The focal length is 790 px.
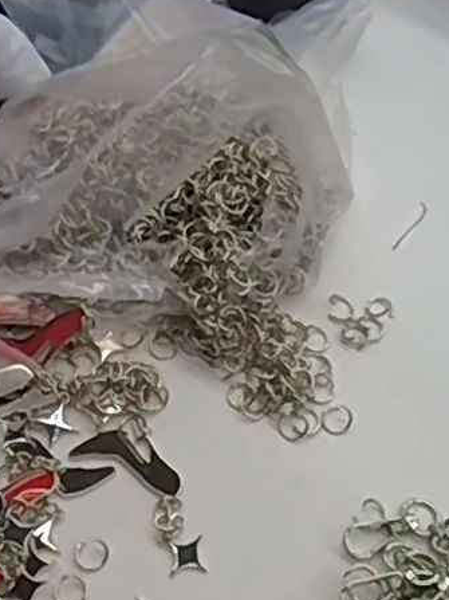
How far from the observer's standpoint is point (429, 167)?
0.403 m

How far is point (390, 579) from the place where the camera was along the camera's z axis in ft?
0.926

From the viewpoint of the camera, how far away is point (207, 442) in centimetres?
31.9

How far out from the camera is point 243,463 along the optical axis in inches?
12.40

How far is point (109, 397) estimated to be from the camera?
1.071 feet

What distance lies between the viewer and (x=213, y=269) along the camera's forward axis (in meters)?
0.327

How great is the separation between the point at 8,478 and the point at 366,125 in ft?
0.816

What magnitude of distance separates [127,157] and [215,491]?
0.152m

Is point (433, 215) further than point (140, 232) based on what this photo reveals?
Yes

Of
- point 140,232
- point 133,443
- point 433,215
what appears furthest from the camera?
point 433,215

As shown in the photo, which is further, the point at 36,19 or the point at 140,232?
the point at 36,19

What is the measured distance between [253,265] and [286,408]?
2.39 inches

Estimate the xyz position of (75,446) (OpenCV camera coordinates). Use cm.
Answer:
(-6.1, 6.0, 31.8)

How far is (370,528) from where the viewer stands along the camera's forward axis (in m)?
0.301

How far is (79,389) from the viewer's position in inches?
12.90

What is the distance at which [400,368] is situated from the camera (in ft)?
1.124

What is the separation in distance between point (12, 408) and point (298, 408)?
4.68 inches

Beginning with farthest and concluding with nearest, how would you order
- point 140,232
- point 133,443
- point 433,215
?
point 433,215 → point 140,232 → point 133,443

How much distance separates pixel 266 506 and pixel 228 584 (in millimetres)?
34

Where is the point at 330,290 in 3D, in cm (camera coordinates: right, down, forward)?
(4.7, -0.4, 35.7)

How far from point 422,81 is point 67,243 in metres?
0.215

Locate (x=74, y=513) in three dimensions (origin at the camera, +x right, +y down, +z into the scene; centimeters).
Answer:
(-5.9, 8.4, 30.3)

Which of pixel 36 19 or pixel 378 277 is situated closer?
pixel 378 277
